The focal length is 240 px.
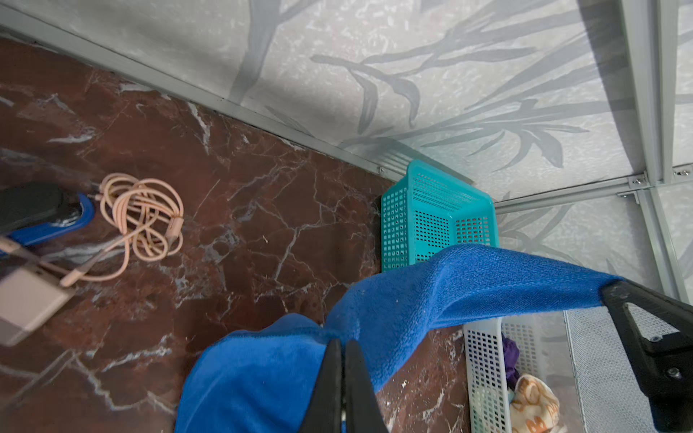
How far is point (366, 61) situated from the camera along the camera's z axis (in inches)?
12.18

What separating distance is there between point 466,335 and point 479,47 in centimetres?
59.8

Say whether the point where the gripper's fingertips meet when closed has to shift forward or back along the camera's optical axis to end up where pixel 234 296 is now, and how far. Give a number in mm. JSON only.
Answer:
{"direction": "forward", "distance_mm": 226}

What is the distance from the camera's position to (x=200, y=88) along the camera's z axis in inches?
13.72

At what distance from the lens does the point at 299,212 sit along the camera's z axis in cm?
39.9

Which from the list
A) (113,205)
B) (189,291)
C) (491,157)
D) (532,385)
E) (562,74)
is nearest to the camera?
(113,205)

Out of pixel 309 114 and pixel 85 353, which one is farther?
pixel 309 114

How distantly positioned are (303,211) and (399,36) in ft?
0.850

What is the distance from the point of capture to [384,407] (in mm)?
443

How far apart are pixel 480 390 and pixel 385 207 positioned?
472mm

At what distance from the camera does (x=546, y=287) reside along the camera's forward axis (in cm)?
18.2

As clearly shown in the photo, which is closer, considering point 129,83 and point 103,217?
point 103,217

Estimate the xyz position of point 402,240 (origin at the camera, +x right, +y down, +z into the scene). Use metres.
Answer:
(0.102, 0.041, 0.430)

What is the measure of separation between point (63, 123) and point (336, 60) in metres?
0.299

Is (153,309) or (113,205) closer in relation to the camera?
(113,205)

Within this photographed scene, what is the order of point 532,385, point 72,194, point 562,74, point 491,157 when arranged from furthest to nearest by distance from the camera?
point 532,385 > point 491,157 > point 562,74 > point 72,194

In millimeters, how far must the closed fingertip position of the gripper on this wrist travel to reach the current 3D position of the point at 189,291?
273

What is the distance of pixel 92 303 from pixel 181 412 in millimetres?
140

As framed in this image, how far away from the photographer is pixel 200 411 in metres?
0.256

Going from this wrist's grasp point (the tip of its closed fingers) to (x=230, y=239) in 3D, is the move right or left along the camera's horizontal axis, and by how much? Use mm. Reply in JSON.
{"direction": "left", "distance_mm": 154}

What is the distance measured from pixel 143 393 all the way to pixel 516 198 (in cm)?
93.3

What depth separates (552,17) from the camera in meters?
0.253

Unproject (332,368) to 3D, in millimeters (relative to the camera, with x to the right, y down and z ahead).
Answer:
(-4, 45, 76)

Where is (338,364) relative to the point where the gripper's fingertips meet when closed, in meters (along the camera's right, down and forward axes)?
(-0.001, -0.006, -0.016)

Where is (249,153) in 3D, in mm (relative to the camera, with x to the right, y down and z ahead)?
(-143, -87, 363)

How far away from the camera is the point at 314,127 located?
1.435ft

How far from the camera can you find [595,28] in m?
0.262
